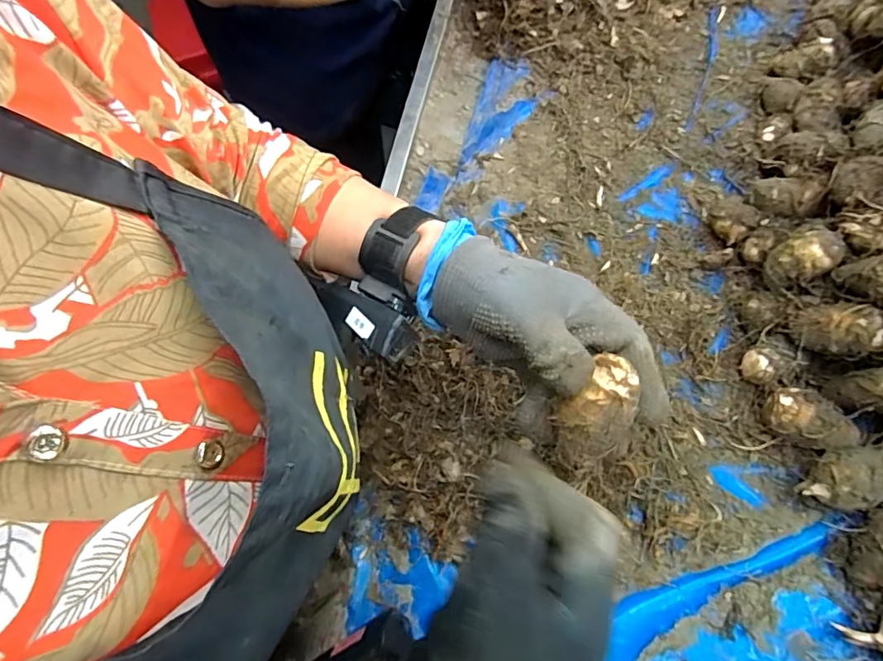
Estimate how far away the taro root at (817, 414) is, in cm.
41.6
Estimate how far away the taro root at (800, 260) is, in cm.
42.2
